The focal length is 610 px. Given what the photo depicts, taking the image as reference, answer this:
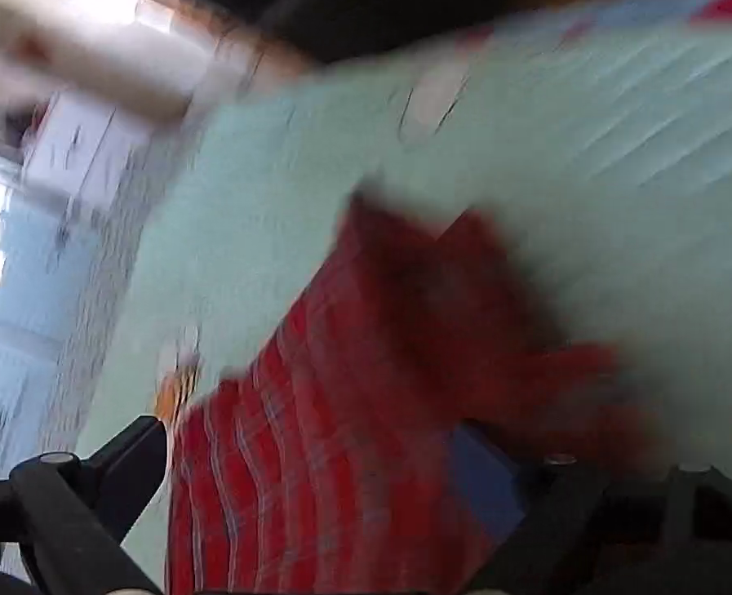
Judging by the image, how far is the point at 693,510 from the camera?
7.7 cm

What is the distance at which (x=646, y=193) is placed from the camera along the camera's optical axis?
0.190 meters

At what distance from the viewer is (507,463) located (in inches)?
4.24

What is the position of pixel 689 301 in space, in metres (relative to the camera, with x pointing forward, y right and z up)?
(0.161, 0.095, -0.001)

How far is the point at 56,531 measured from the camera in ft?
0.221

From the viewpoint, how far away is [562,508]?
8.1 centimetres

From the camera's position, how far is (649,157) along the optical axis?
0.632ft

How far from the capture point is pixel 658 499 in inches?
3.27

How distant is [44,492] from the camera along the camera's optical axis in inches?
3.05

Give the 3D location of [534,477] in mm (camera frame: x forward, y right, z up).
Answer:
(100, 29, -31)

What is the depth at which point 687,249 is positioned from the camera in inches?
6.64
